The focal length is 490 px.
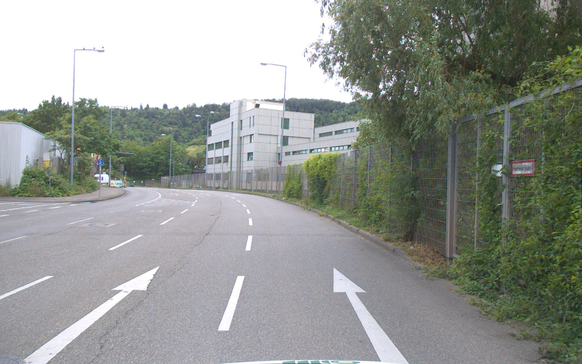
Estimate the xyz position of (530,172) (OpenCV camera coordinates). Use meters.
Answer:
(3.14, -0.09, 6.56)

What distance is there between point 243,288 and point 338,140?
72.3m

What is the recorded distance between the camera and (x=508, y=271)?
699 centimetres

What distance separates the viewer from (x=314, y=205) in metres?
26.2

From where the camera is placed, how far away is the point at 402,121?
1163cm

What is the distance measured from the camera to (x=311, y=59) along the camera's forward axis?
10614 millimetres

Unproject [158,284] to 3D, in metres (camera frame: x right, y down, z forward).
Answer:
(-2.02, 1.47, 7.17)

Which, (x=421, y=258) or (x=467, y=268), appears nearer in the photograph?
(x=467, y=268)

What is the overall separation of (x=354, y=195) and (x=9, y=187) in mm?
25723

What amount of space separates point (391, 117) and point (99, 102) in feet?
173

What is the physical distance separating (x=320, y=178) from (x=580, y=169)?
21.5 metres

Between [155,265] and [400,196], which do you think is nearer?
[155,265]

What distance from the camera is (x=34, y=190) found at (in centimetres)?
3273

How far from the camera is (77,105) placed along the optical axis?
184 ft

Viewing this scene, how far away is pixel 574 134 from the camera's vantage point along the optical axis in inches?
221

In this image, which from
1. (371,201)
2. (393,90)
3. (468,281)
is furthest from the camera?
(371,201)

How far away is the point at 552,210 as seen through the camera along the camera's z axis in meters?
5.21

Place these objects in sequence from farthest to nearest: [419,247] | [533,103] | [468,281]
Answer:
[419,247]
[468,281]
[533,103]

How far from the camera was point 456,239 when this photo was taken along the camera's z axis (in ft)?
29.9

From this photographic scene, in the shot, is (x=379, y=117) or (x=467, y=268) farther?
(x=379, y=117)

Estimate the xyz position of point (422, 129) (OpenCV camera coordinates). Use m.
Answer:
(2.42, -0.89, 9.35)

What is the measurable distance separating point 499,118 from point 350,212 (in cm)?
1205

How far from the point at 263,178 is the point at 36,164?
70.0 feet
